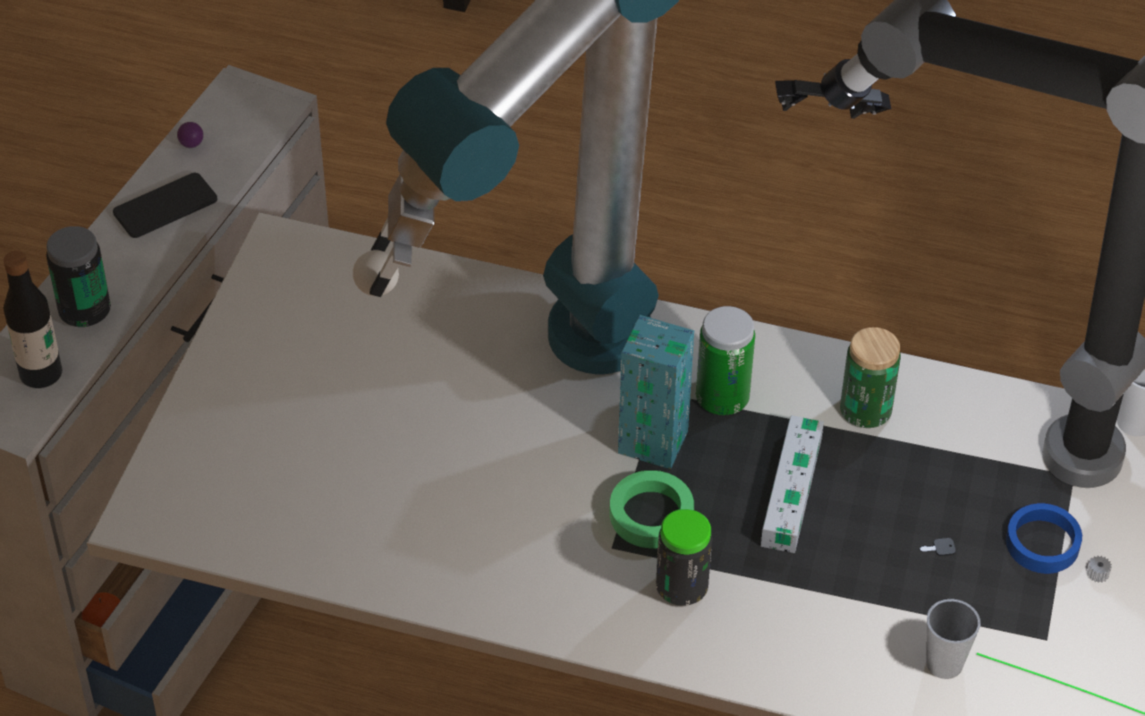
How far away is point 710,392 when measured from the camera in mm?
3413

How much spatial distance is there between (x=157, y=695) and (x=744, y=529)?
1.042m

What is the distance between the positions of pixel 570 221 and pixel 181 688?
1.231 metres

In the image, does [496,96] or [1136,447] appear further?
[1136,447]

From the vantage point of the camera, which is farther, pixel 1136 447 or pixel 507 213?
pixel 507 213

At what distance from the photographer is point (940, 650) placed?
10.231 feet

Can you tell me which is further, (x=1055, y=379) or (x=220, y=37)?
(x=220, y=37)

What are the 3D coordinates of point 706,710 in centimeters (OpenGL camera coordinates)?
(20.9, -55.1, -399.1)

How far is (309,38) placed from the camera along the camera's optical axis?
197.19 inches

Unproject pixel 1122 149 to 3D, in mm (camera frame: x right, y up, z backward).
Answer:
(641, 244, -2977)

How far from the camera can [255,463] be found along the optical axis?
3388 millimetres

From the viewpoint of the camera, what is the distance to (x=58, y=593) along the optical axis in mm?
3704

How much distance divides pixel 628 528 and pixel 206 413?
604mm

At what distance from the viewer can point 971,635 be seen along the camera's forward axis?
3.139m

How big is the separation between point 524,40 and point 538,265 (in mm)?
1656

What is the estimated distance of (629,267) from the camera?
3400mm

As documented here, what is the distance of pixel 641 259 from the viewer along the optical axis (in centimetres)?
462.4
